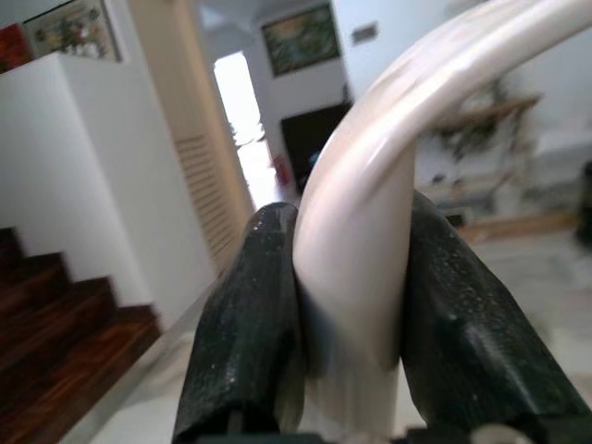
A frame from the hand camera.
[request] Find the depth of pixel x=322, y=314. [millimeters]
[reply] Around 66 millimetres.
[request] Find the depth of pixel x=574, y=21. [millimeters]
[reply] Around 92 millimetres.
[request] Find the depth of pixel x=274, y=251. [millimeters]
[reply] Around 66 millimetres.
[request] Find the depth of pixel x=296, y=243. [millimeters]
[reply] Around 65 millimetres.
